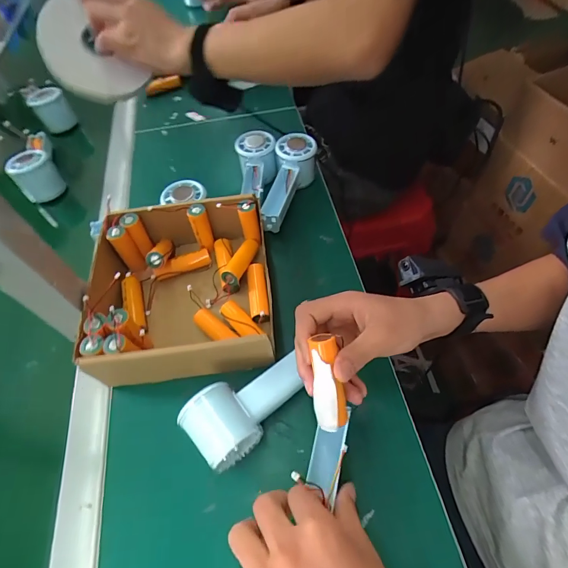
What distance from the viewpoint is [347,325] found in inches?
12.43

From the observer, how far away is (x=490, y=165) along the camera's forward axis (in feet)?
2.351

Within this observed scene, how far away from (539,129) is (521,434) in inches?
19.08

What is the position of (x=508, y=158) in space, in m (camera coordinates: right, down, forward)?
(0.416, -0.232, 0.671)

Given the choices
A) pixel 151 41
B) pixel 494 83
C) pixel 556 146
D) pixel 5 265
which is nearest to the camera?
pixel 5 265

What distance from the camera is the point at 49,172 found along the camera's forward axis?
1.795 feet

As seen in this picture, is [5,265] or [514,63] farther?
[514,63]

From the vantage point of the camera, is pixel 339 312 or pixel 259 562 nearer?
pixel 259 562

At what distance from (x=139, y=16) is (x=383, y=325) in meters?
0.426

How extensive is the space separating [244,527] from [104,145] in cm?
74.5

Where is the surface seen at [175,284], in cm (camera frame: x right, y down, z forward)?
(-13.5, 0.1, 45.3)

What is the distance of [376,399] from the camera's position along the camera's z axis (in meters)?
0.352

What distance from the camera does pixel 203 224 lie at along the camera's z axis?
0.433 metres

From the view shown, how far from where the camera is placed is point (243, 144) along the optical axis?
1.697 feet

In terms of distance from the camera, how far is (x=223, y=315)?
40.5 cm

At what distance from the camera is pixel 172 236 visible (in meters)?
0.471

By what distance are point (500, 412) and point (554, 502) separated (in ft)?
0.367

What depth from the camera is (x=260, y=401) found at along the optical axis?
0.334 m

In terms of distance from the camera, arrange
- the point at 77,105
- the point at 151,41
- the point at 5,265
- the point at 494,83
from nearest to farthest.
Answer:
the point at 5,265 < the point at 151,41 < the point at 77,105 < the point at 494,83

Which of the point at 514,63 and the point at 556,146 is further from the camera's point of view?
the point at 514,63

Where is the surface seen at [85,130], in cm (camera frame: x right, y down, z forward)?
(-38.5, -29.7, 70.2)

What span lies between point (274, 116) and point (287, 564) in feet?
2.198

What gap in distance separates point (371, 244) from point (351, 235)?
0.062 m
